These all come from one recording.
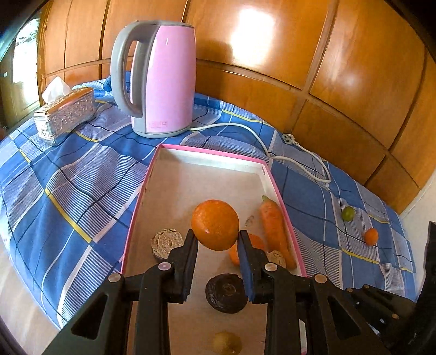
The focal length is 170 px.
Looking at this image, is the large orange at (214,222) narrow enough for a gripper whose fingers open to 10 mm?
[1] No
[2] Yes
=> [1] No
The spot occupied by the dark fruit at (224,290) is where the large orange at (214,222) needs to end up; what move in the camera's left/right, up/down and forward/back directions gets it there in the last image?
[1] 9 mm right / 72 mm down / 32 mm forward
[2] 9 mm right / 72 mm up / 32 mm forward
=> [1] 9 mm right / 72 mm down / 32 mm forward
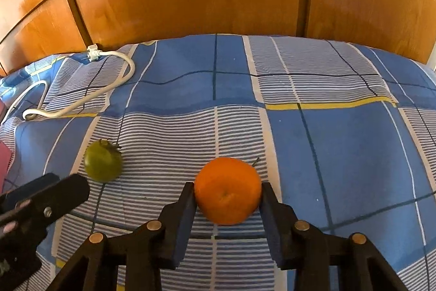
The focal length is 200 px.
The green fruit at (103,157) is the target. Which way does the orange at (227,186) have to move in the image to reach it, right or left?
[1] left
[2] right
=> [1] left
